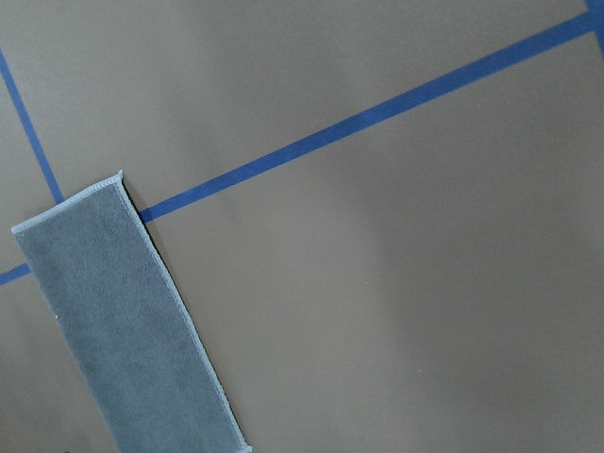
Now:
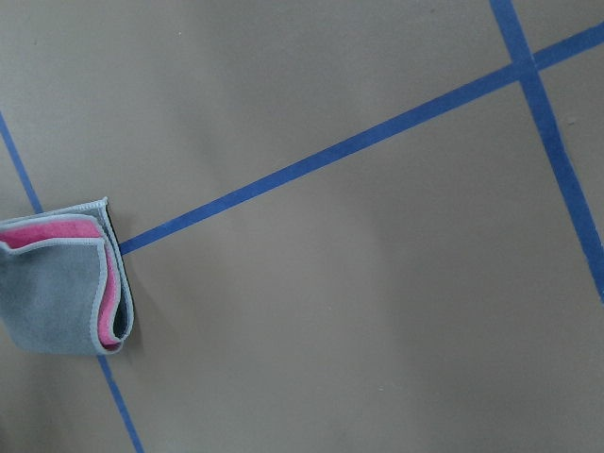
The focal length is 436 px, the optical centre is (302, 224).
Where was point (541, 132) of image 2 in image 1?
out of view
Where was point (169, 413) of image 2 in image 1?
[187, 393]
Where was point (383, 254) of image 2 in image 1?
[429, 224]
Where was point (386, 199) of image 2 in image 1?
[435, 164]
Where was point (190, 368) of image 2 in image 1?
[211, 346]
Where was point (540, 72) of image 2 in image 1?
out of view
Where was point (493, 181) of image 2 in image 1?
[557, 145]
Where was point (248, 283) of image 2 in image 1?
[278, 256]
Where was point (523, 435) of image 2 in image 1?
[575, 420]
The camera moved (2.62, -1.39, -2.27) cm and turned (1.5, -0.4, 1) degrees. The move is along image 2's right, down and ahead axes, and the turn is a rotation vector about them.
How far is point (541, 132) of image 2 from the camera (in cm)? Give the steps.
In image 1: out of view, so can't triangulate
Depth by eye: about 24.8 cm
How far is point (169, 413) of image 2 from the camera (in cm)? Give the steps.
In image 1: (187, 393)
Lens distortion: small
Corrected for the turn = (187, 393) rotated by (-1.5, 0.4, -1) degrees = (192, 408)
Shift in x = 192 - 169 = 23 px
Pixels from centre = 192 - 302 = -110 px
Depth = (focal length * move right - pixels from centre * move ahead) / shift = (436 * 2.62 - (-110) * (-2.27)) / 23 = (1142.32 - 249.7) / 23 = 892.62 / 23 = 38.8 cm
